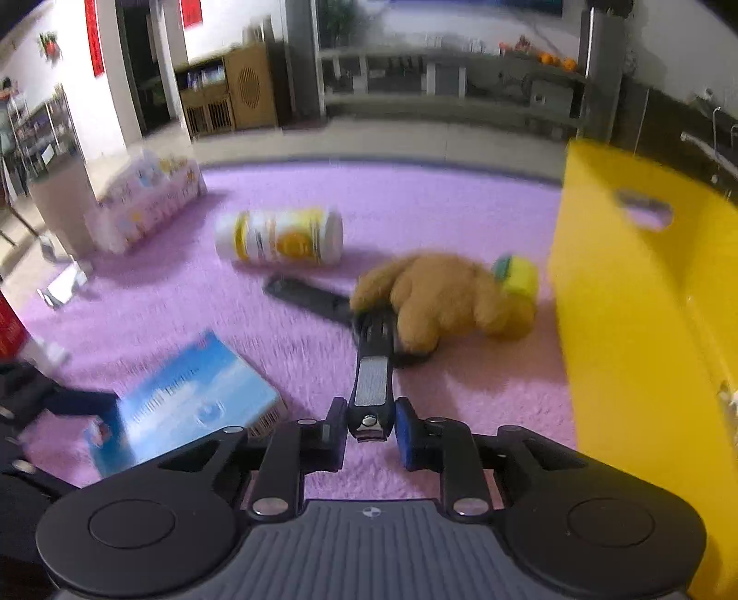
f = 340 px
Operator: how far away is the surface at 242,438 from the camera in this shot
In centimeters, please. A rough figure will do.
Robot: About 8 centimeters
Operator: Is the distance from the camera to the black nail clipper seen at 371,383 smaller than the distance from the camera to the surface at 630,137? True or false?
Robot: True
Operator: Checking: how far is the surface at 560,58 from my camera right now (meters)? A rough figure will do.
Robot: About 1.42 meters
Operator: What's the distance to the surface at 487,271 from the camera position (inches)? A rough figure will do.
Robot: About 8 inches
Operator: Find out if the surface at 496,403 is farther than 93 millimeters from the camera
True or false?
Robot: True
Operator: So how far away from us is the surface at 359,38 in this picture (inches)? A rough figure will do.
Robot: About 65 inches
